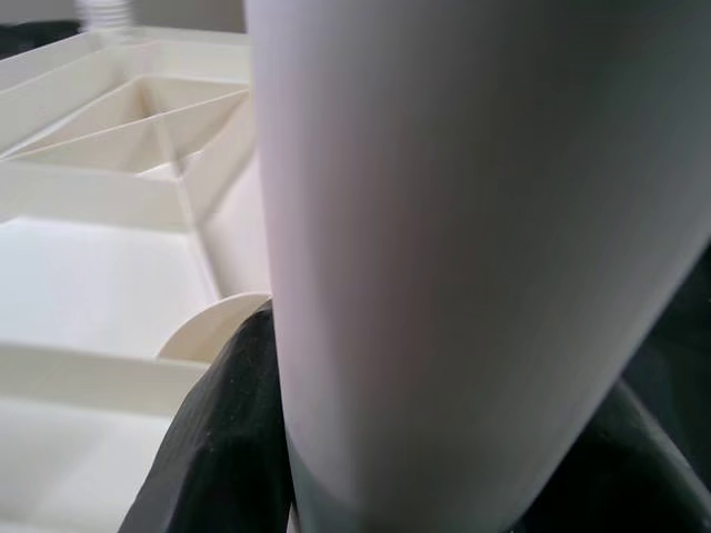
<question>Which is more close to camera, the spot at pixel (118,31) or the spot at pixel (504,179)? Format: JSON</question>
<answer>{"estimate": "spot at pixel (504,179)"}</answer>
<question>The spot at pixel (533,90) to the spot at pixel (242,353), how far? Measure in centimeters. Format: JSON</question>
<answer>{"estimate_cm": 5.0}</answer>
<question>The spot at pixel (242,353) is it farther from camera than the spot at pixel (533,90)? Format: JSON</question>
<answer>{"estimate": true}</answer>
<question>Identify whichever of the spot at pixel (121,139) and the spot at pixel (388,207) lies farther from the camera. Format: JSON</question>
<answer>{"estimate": "spot at pixel (121,139)"}</answer>
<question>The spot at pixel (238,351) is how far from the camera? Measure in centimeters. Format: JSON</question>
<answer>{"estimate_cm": 6.5}</answer>
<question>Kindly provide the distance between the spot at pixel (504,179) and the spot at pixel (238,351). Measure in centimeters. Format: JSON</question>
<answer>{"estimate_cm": 4.3}</answer>
